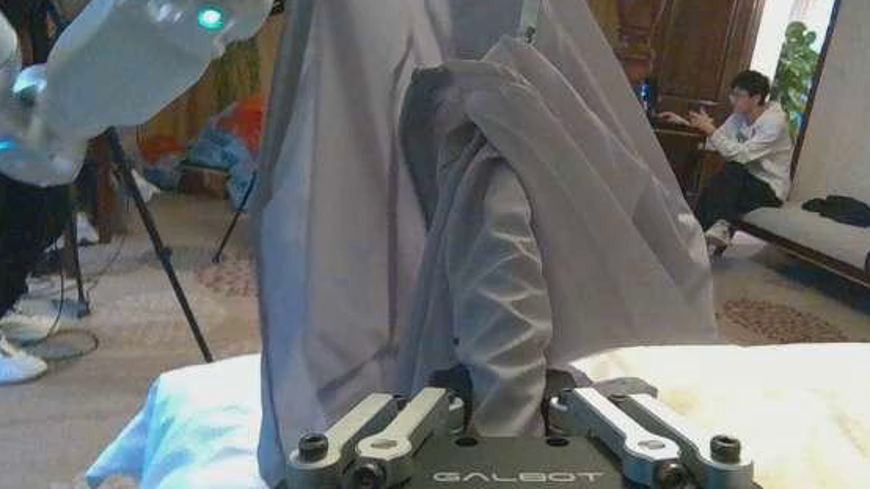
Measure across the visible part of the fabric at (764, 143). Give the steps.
Actual size ≈ 37.6 cm
Edges: (747, 167), (785, 117)
Size in the image = √((785 - 747)² + (167 - 117)²) = 63 px
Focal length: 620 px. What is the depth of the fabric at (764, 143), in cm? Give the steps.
Depth = focal length · actual size / size in the image = 620 · 37.6 / 63 = 370.0 cm
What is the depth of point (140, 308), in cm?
230.3
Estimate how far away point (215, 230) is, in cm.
335.7
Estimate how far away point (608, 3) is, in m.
5.263
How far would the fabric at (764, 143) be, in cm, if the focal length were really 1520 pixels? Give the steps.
Depth = focal length · actual size / size in the image = 1520 · 37.6 / 63 = 907.2 cm
